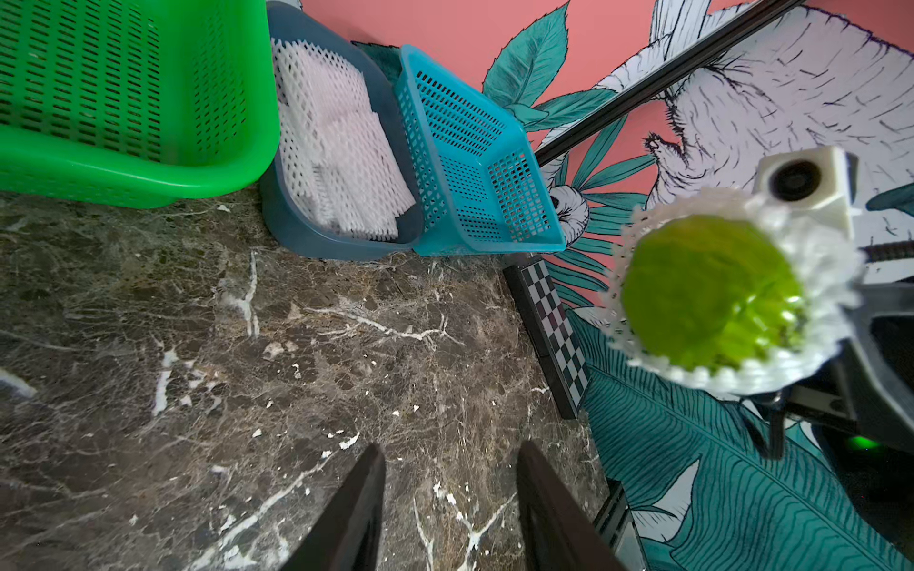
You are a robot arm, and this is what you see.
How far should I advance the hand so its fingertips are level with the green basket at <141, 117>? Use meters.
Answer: 0.207 m
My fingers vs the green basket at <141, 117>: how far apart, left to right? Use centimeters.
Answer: Left: 23.5 cm
